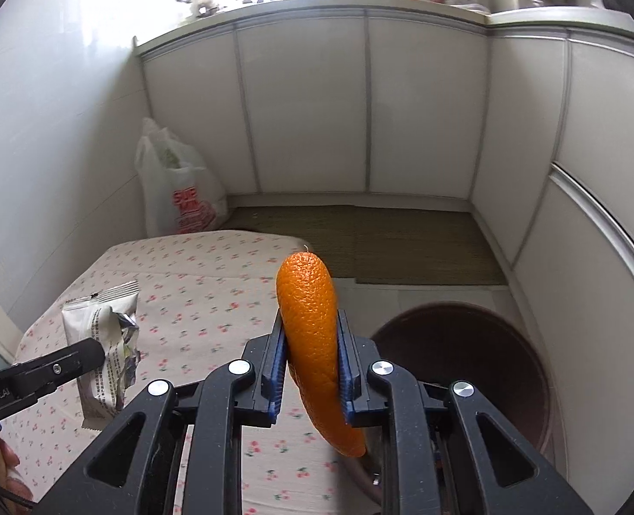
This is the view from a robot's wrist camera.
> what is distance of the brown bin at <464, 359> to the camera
32.2 cm
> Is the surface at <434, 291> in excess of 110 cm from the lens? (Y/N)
N
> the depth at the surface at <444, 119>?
70.0 cm
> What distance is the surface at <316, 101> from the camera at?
72.6 cm
